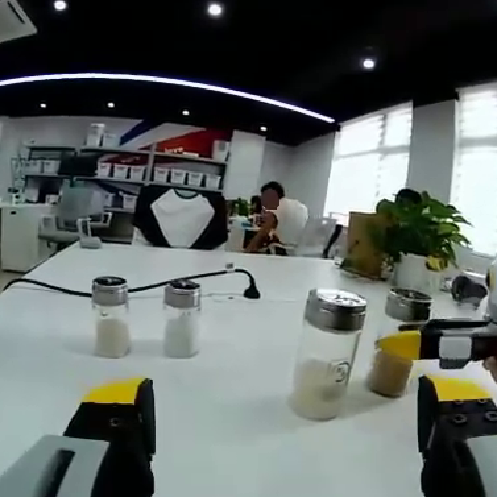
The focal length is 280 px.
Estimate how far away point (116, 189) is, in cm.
412.9
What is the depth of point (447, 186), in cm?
237.7
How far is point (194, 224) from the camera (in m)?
1.260
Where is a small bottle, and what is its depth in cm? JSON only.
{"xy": [111, 307], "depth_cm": 25.4}
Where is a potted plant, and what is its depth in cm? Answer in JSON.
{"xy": [415, 236], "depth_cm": 90.3}
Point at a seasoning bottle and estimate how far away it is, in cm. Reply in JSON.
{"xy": [336, 311], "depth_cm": 21.9}
